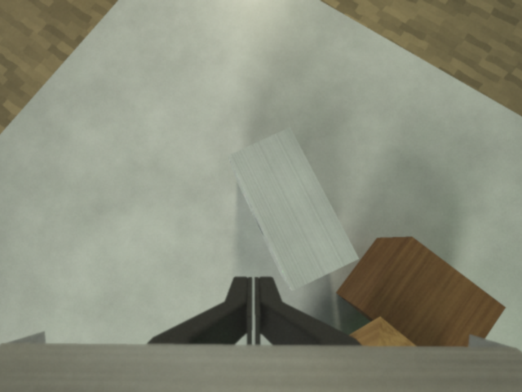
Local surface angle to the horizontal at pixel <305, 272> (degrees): 0 degrees
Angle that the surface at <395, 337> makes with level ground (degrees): 49 degrees
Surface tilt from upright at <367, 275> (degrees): 0 degrees
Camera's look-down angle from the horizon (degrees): 81 degrees
